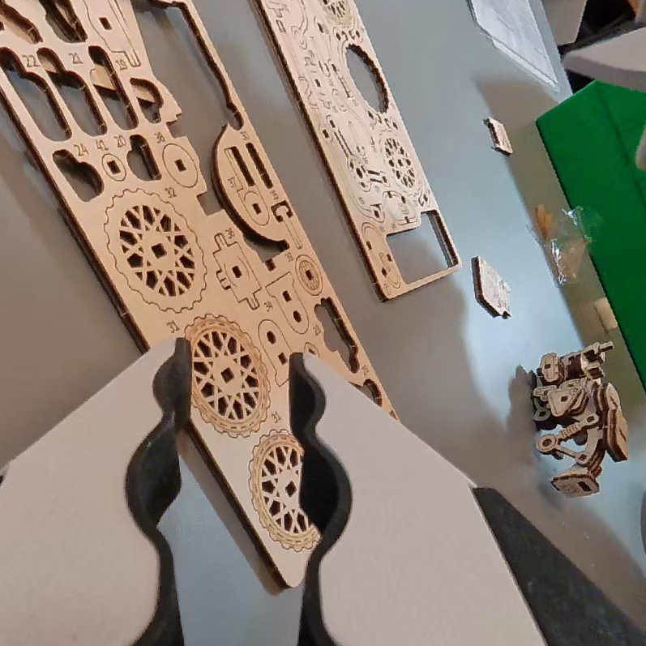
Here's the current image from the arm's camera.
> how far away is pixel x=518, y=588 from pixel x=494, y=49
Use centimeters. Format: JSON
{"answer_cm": 55.0}
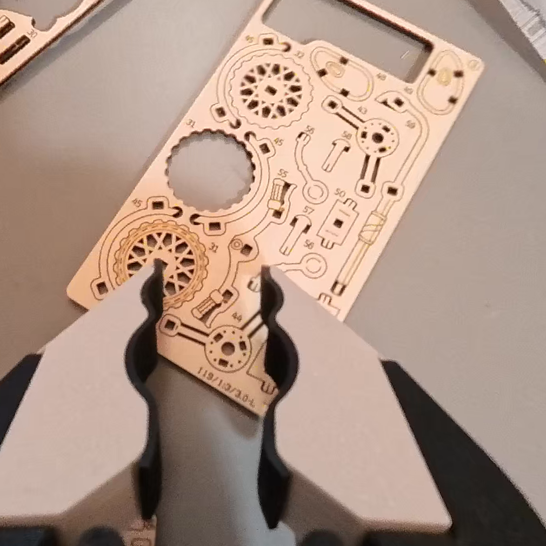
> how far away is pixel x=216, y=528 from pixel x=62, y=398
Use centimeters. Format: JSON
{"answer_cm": 8.7}
